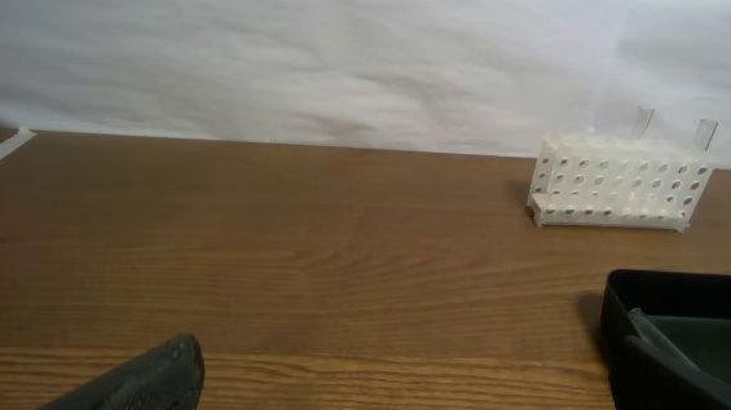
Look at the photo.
In this image, is the translucent white perforated plastic rack located at column 612, row 181 less than 20 cm from the tips of the fingers?
No.

